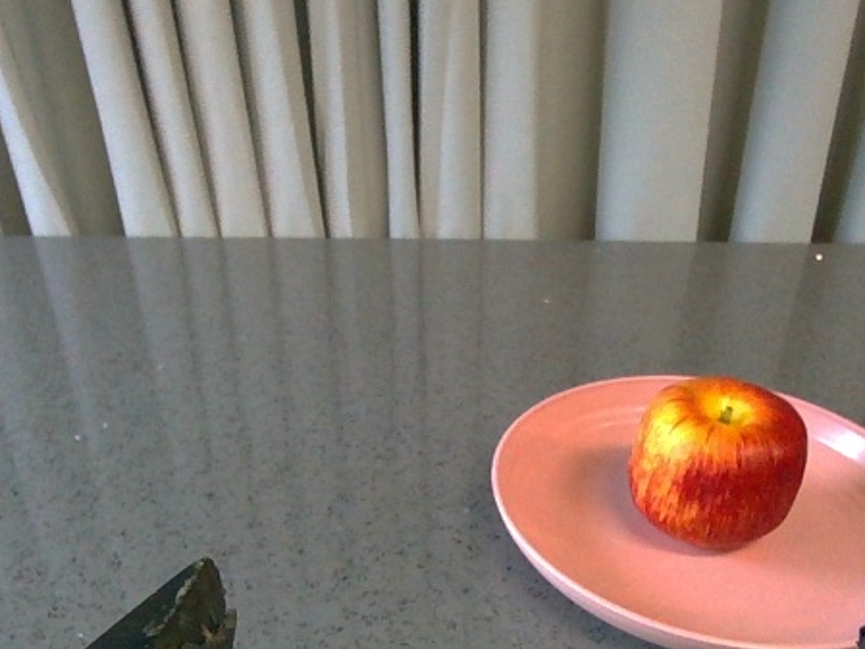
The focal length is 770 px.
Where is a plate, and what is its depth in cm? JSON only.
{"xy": [563, 511], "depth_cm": 35.0}
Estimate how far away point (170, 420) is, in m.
0.437
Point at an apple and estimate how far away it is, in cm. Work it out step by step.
Location: (717, 465)
Opposite edges: (635, 435), (798, 489)
Apparent size = sqrt((798 - 635)^2 + (489 - 435)^2) = 172 px
True size ≈ 6.7 cm
Depth = focal length * true size / apparent size = 770 * 6.7 / 172 = 30.0 cm
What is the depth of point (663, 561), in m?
0.324
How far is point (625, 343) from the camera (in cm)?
53.4
